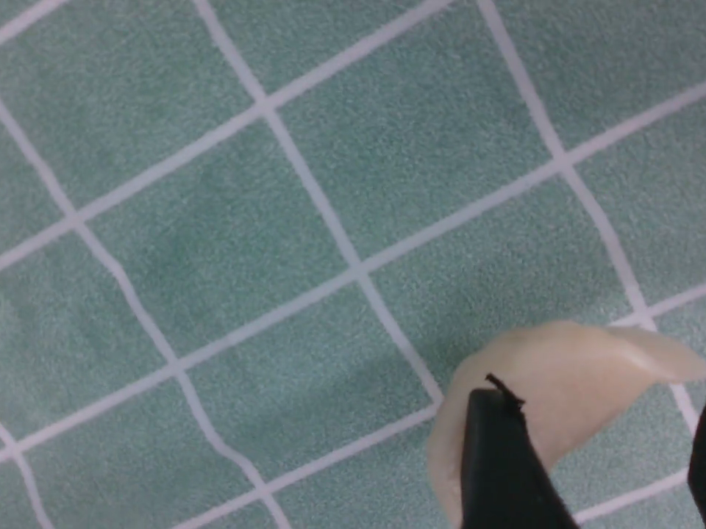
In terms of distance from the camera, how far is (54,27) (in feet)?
0.437

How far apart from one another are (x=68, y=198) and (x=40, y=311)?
1.06 inches

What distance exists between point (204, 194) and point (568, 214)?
76mm

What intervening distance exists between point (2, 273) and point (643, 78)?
0.139m

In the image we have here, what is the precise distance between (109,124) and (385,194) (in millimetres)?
59

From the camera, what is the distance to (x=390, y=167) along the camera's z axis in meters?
0.136

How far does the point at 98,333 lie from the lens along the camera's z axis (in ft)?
0.485

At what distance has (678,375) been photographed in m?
0.135

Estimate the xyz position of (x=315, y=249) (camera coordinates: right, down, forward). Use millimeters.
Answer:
(-8, -3, 141)

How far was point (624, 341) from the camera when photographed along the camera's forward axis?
0.428ft

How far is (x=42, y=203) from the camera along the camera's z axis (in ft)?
0.465

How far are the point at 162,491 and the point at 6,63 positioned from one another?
0.100m

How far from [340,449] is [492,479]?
0.068 metres

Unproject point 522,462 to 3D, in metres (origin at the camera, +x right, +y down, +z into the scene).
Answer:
(0.023, 0.027, 0.091)

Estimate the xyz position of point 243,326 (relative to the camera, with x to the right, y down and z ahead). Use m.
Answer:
(-0.024, 0.014, 0.146)

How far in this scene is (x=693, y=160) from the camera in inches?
5.26

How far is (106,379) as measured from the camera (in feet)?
0.493

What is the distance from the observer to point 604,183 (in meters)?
0.135
